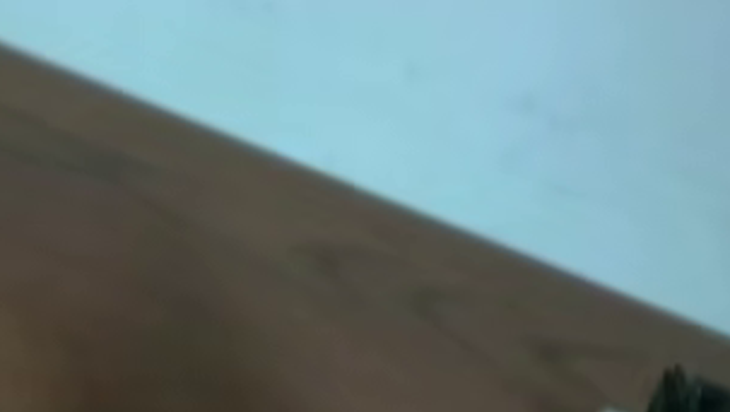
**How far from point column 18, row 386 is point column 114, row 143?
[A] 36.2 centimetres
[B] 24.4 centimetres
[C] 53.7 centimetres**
[B] 24.4 centimetres

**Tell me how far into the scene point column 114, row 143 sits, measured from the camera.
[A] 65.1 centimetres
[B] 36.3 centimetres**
[A] 65.1 centimetres

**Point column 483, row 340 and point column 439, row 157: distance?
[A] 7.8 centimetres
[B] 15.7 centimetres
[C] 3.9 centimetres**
[B] 15.7 centimetres

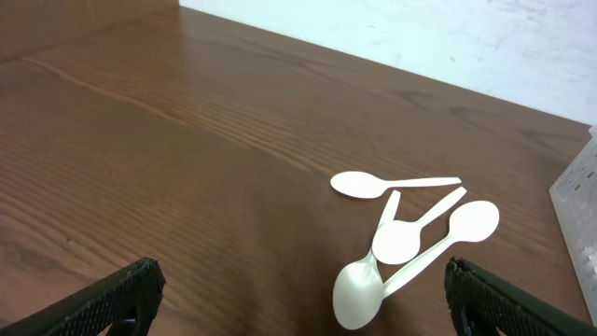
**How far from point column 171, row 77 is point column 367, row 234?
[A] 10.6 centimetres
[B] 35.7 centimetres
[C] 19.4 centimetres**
[B] 35.7 centimetres

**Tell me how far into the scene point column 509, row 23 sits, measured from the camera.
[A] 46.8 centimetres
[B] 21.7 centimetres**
[A] 46.8 centimetres

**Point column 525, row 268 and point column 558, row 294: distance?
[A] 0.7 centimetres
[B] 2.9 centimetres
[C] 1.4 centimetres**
[B] 2.9 centimetres

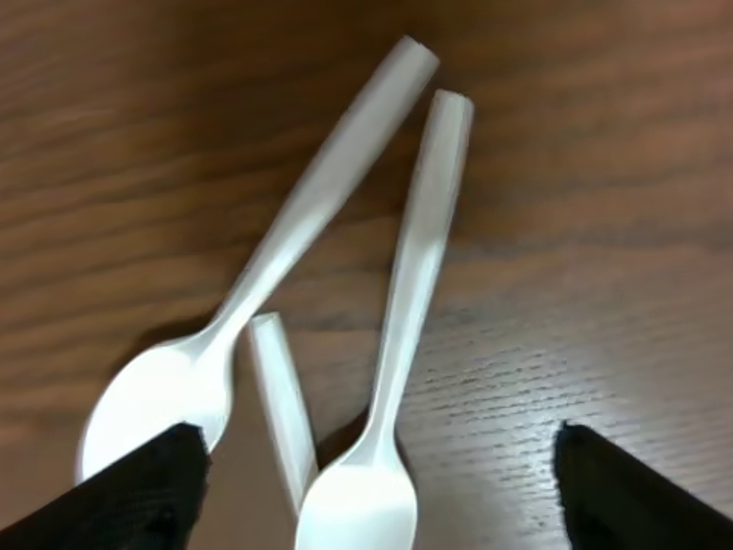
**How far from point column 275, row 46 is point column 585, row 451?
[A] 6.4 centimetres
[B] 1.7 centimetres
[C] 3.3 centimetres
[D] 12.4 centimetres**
[D] 12.4 centimetres

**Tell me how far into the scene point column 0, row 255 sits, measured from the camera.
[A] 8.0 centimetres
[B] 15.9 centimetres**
[B] 15.9 centimetres

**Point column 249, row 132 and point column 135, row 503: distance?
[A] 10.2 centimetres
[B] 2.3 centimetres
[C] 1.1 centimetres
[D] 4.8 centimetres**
[A] 10.2 centimetres

